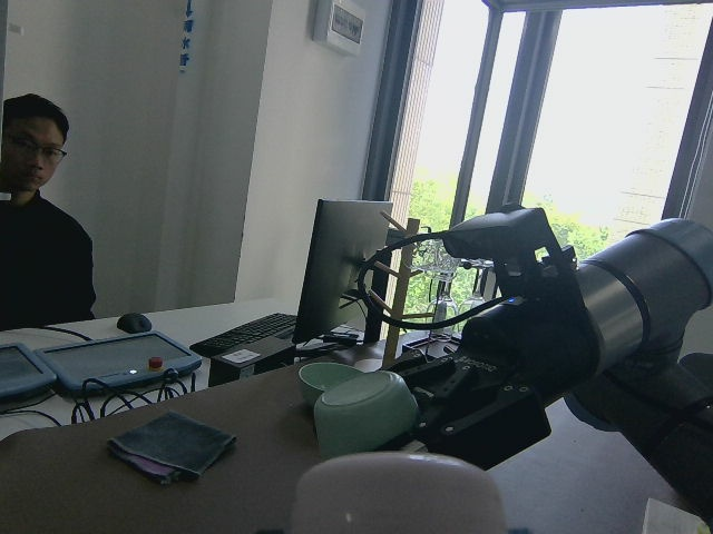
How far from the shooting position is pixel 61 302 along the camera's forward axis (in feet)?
5.338

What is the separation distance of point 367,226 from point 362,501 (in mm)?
1243

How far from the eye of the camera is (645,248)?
0.387 meters

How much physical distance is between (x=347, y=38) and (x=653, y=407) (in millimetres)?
2861

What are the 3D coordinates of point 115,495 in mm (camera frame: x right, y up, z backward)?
(-277, -259, -593)

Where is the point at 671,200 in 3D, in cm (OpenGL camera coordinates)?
(148.0, 32.7, -243.6)

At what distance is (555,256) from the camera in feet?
1.117

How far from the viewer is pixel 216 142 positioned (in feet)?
8.649

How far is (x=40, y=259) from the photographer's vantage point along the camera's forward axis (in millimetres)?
1572

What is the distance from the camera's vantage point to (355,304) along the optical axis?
4.569ft

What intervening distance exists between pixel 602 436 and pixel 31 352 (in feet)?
3.847

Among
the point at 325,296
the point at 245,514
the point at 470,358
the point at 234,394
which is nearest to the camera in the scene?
the point at 470,358

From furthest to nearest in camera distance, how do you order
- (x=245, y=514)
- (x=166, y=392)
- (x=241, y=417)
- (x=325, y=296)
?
(x=325, y=296) → (x=166, y=392) → (x=241, y=417) → (x=245, y=514)

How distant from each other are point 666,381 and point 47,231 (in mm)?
1717

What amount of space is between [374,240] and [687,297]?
107.3 centimetres

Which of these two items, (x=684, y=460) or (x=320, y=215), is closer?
(x=684, y=460)

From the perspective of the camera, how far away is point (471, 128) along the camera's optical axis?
1.469 m

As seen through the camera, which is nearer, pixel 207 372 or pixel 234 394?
pixel 234 394

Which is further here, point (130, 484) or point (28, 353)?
point (28, 353)

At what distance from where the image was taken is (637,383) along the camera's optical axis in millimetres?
403

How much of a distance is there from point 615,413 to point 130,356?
3.471 ft

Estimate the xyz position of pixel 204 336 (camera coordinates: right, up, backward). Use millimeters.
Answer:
(-425, -186, -1446)

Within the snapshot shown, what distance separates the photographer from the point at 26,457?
24.84 inches
